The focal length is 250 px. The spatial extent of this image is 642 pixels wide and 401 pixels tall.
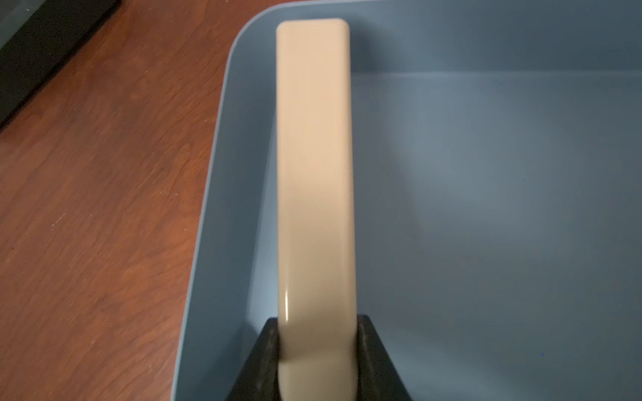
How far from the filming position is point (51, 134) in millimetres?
195

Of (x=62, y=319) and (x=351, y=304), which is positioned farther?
(x=62, y=319)

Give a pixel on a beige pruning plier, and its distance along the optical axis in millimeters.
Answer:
(314, 163), 87 millimeters

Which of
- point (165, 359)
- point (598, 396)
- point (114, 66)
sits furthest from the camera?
point (114, 66)

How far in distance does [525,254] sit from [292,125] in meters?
0.121

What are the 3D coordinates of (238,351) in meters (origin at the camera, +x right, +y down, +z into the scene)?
(-0.044, 0.075, 0.138)

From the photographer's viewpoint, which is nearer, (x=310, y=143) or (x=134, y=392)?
(x=310, y=143)

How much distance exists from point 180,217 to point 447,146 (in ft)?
0.528

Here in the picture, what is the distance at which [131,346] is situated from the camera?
156 millimetres

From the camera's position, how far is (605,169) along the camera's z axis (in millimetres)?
114

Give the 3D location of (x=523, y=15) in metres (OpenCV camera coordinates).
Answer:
(0.081, -0.069, 0.097)

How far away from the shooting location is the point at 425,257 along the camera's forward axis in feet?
0.416

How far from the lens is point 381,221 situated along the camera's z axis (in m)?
0.133

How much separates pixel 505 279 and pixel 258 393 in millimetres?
116

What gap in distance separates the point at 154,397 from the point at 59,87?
0.737ft

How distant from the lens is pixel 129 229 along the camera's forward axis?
0.544 ft

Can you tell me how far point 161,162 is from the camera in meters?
0.168

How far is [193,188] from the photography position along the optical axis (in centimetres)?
16.2
